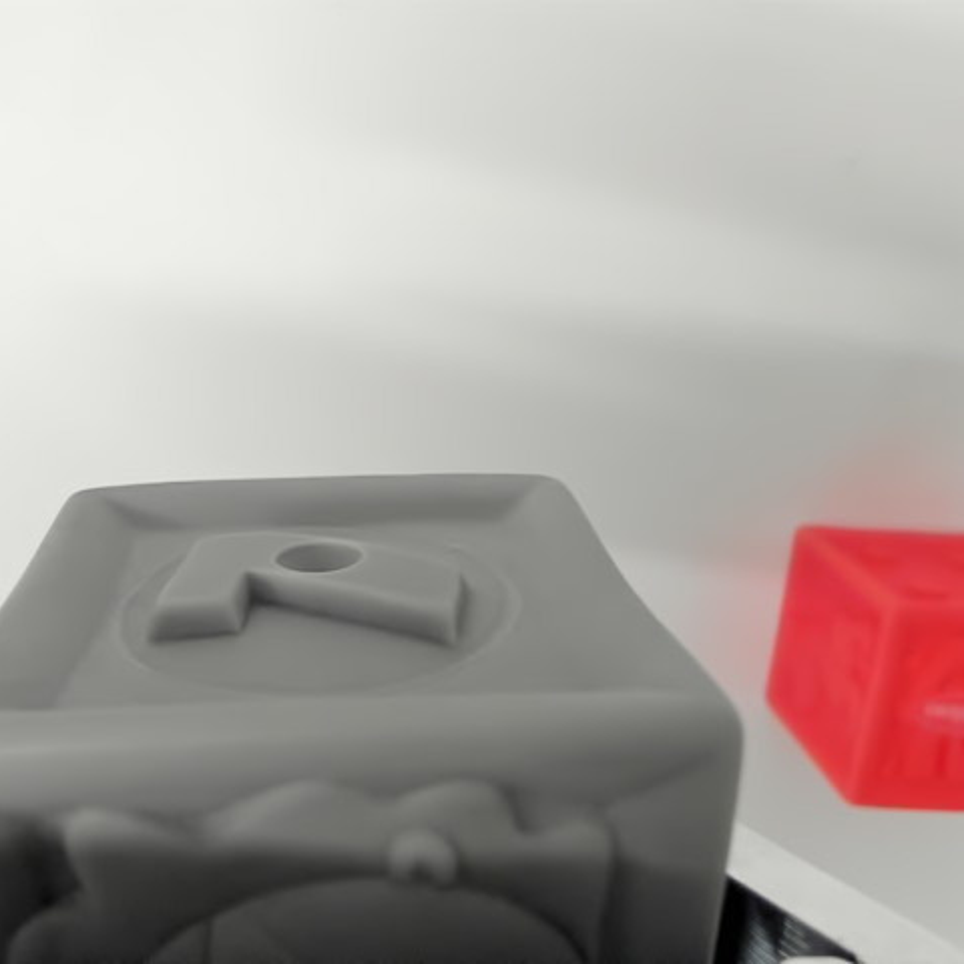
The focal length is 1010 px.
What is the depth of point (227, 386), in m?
0.267
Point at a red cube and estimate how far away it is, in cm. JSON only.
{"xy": [874, 657], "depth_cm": 23.6}
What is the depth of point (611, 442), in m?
0.271
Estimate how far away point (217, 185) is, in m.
0.253
